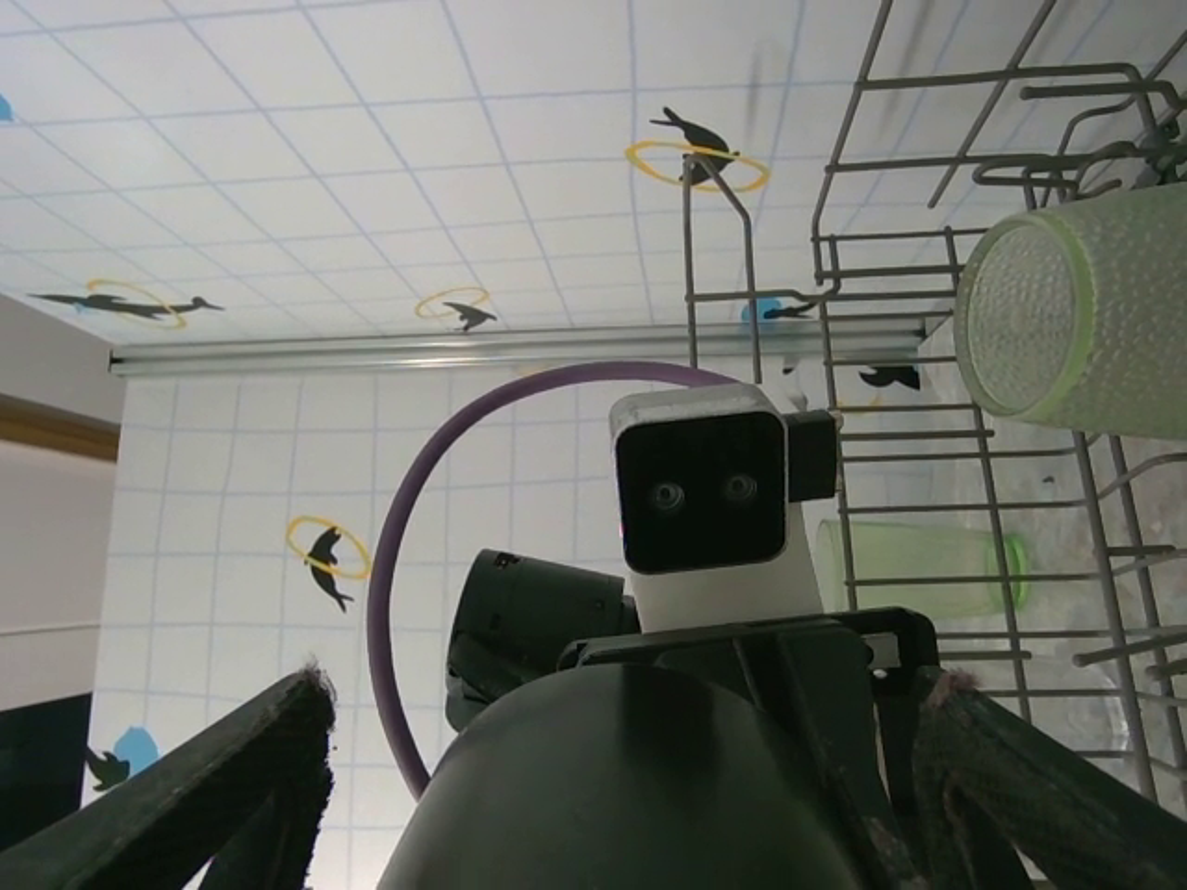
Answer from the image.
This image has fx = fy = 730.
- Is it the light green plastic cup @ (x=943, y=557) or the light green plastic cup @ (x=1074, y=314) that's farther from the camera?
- Of the two, the light green plastic cup @ (x=943, y=557) and the light green plastic cup @ (x=1074, y=314), the farther is the light green plastic cup @ (x=943, y=557).
